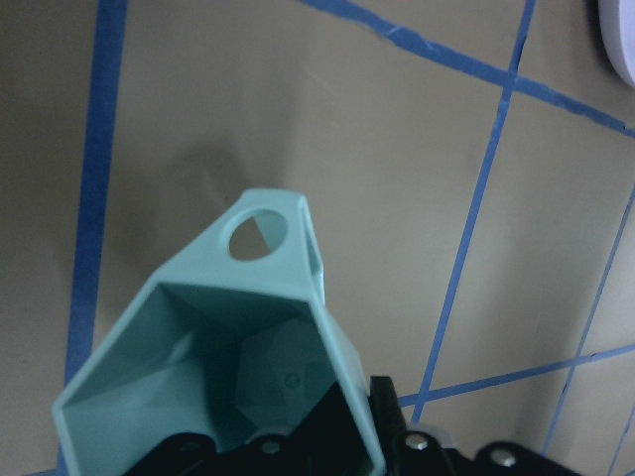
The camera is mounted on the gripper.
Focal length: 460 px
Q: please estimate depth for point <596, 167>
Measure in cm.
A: 40.0 centimetres
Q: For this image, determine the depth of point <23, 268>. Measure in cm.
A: 18.0 centimetres
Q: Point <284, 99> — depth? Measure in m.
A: 0.220 metres
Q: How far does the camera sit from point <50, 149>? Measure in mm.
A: 173 millimetres
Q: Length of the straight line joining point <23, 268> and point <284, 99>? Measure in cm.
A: 13.2 centimetres
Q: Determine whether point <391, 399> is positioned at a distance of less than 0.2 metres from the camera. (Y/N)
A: Y
